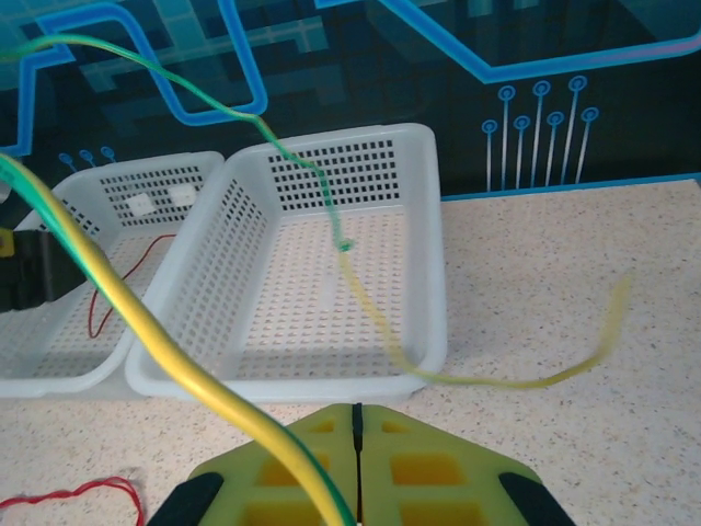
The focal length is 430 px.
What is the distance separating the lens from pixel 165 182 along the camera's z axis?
1.977ft

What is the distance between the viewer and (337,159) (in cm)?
54.4

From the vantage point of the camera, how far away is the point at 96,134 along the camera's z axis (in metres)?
0.58

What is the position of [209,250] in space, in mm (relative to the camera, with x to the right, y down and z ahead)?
(-156, -19, 468)

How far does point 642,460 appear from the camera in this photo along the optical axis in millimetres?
319

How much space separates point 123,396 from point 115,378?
68 mm

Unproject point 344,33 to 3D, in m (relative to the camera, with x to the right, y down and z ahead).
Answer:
(-0.008, -0.248, 0.453)

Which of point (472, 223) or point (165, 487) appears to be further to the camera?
point (472, 223)

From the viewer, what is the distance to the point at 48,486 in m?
0.41

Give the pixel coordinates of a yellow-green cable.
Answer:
(142, 318)

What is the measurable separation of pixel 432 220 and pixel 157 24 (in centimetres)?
37.3

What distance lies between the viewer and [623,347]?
38.0 centimetres

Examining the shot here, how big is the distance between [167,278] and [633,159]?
1.809ft

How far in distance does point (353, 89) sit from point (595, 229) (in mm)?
318

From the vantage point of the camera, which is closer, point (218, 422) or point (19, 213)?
point (218, 422)

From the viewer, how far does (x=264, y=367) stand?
0.44 m

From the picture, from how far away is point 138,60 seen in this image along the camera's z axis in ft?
1.62

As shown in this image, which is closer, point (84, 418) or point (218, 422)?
point (218, 422)
